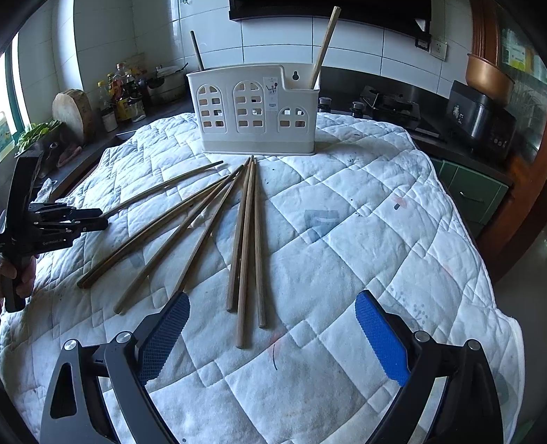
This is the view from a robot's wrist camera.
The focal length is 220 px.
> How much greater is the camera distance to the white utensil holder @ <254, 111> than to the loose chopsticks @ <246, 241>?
0.081m.
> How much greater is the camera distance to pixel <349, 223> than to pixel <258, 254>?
0.029m.
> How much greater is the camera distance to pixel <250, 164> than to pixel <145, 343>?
0.237m.
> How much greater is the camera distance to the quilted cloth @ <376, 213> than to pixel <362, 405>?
0.133m.
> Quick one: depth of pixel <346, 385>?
0.111m.
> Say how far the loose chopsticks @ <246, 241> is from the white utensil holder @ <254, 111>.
0.196m.
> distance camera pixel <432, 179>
0.283m.
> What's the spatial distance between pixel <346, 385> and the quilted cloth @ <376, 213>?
0.185m.
